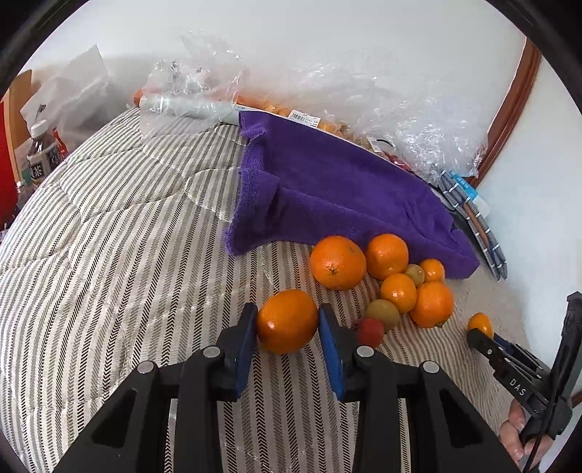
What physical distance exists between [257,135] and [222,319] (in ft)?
0.539

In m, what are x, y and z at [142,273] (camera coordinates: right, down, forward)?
(-0.091, 0.013, 0.118)

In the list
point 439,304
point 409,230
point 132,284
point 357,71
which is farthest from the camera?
point 357,71

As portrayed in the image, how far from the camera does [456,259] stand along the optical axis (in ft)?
0.716

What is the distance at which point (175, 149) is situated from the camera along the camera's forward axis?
213 millimetres

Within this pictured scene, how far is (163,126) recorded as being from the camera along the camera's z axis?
0.217m

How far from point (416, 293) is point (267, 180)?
14.3cm

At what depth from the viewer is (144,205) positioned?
150 millimetres

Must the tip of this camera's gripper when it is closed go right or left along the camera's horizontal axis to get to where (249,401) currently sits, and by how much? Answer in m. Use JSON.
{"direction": "left", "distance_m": 0.019}

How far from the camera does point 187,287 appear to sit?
0.407 feet

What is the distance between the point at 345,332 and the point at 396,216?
236 mm

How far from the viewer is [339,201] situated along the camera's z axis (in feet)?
0.791

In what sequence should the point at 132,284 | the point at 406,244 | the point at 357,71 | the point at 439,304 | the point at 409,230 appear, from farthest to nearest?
1. the point at 357,71
2. the point at 409,230
3. the point at 406,244
4. the point at 439,304
5. the point at 132,284

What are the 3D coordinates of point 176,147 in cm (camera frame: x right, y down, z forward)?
(-13.0, -12.2, 21.7)

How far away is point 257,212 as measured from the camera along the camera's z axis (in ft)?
0.457

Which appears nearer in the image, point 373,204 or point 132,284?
point 132,284

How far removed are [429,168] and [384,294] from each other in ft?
1.260

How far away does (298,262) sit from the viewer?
16.8cm

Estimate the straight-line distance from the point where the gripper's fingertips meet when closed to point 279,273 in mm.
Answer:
33

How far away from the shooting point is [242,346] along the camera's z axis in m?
0.080

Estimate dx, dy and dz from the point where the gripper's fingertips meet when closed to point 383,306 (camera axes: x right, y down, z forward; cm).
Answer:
(6.7, 0.3, 1.3)

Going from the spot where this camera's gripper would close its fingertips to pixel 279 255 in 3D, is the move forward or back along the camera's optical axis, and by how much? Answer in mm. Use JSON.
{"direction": "forward", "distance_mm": 36}

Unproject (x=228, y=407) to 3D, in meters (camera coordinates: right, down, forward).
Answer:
(-0.029, 0.076, 0.088)

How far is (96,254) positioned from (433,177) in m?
0.536

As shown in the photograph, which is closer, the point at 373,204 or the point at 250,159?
the point at 250,159

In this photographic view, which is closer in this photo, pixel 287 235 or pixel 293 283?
pixel 293 283

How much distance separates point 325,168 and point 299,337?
24.5 centimetres
